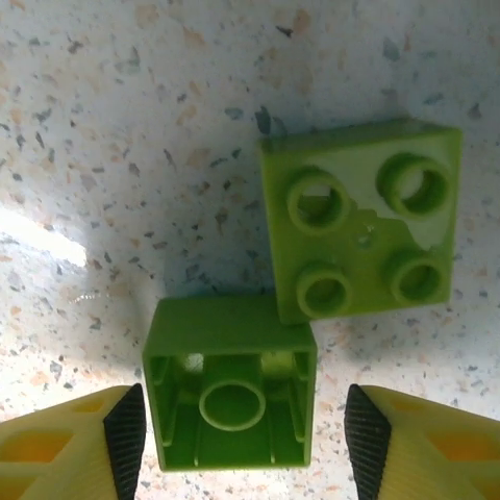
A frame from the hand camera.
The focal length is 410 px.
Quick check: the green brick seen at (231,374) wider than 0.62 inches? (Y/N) Y
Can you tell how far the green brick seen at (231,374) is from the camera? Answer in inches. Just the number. 3.1
